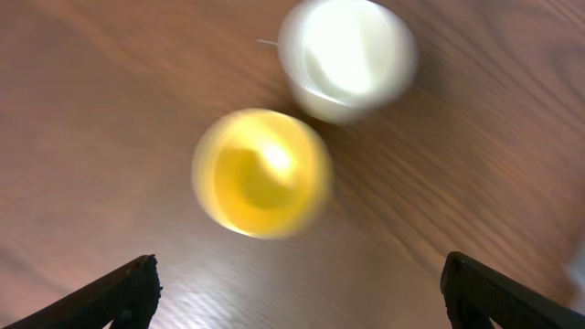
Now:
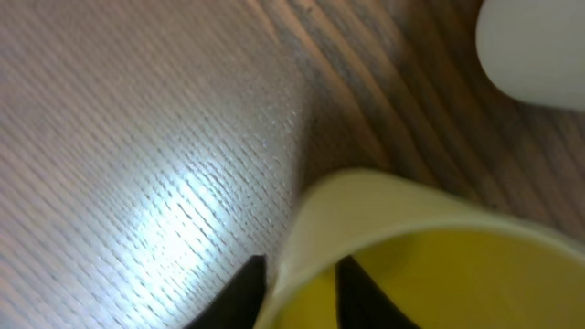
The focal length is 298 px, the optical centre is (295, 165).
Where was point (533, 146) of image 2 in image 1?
[349, 140]
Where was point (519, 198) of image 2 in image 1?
[354, 166]
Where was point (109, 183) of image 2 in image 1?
[150, 210]
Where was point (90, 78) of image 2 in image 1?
[137, 161]
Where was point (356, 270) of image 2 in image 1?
on the gripper
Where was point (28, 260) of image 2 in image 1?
[110, 264]
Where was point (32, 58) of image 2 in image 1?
[110, 159]
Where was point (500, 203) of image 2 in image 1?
[345, 171]
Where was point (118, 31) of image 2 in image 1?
[148, 138]
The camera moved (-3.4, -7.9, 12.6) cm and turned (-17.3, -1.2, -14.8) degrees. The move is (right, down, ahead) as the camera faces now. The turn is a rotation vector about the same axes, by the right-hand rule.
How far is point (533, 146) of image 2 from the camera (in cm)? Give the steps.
Same point in image 1: (349, 140)
Lens distortion: small
Without the rotation = (349, 140) rotated by (17.3, 1.2, 14.8) degrees = (376, 62)
Parallax in x = 376 - 533 = -157 px
Pixels from centre = 376 - 295 = 81 px
Depth = (focal length * move right - pixels from centre * move ahead) / parallax = (298 * (-3.4) - 81 * 12.6) / (-157) = (-1013.2 - 1020.6) / (-157) = -2033.8 / (-157) = 13.0 cm
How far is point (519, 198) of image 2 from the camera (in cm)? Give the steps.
Same point in image 1: (354, 166)
Lens distortion: small
Without the rotation = (354, 166) rotated by (17.3, 1.2, 14.8) degrees = (372, 91)
Parallax in x = 372 - 519 = -147 px
Pixels from centre = 372 - 295 = 77 px
Depth = (focal length * move right - pixels from centre * move ahead) / parallax = (298 * (-3.4) - 77 * 12.6) / (-147) = (-1013.2 - 970.2) / (-147) = -1983.4 / (-147) = 13.5 cm
